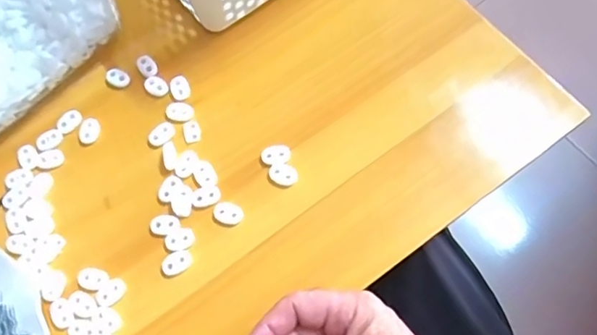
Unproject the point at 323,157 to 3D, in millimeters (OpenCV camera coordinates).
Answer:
(21, -9, 443)

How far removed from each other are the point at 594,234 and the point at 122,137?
87.7 centimetres

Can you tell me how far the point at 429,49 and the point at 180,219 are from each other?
26.0cm

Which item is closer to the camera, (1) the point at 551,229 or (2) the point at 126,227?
(2) the point at 126,227

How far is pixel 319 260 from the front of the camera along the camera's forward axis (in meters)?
0.41

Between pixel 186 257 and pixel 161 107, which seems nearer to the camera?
pixel 186 257

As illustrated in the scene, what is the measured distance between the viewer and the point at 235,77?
0.46 m

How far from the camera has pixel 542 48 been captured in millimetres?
1440

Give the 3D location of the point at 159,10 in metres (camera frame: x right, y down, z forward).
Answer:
(-0.132, -0.149, 0.494)

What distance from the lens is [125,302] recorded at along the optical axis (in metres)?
0.39

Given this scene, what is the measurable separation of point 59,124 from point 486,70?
372 millimetres

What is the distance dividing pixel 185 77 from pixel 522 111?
0.29m

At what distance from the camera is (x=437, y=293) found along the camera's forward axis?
426 millimetres

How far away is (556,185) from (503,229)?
153 mm

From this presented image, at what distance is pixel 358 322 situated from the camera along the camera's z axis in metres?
0.31

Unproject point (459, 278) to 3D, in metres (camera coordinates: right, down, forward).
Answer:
(0.134, 0.093, 0.436)

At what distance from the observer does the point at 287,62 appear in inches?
18.51

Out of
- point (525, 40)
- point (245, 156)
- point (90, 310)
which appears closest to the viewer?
point (90, 310)

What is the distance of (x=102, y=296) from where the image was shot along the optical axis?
0.39 metres

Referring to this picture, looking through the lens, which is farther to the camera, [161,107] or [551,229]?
[551,229]

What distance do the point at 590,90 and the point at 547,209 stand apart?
60.9 cm

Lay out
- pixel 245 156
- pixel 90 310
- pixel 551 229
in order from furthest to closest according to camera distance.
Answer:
pixel 551 229, pixel 245 156, pixel 90 310

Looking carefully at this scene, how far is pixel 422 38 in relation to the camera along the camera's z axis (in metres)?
0.47
